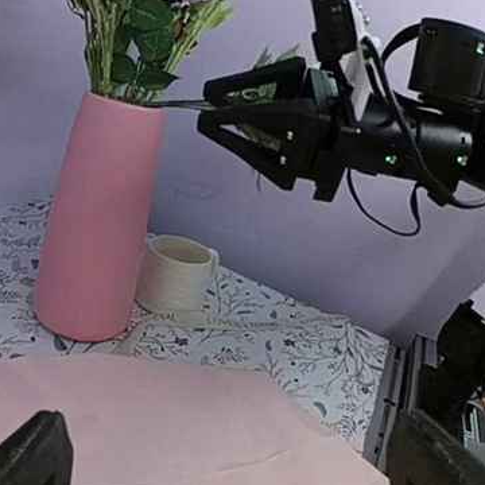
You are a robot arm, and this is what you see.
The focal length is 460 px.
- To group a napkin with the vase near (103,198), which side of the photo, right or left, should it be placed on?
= left
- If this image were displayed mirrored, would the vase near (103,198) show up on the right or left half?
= right
